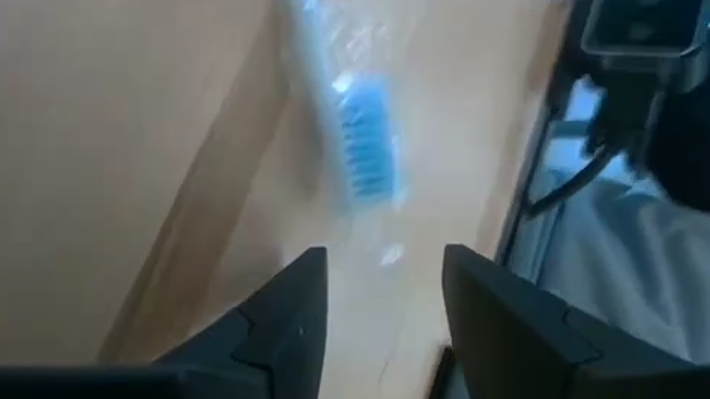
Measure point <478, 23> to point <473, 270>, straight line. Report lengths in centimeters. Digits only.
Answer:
8.4
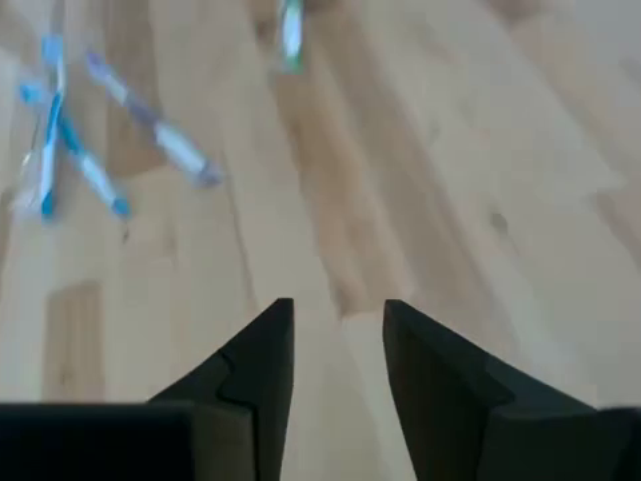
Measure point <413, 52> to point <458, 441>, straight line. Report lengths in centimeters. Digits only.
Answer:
31.2
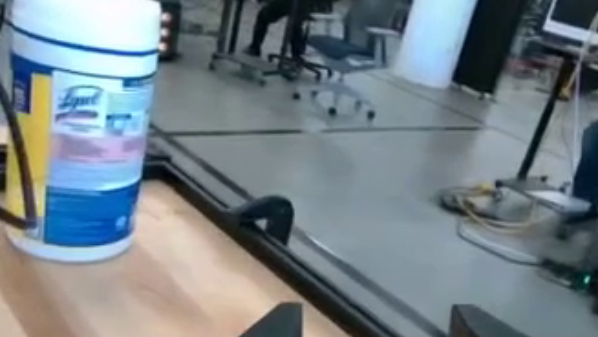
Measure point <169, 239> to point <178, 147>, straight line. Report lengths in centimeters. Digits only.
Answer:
283.3
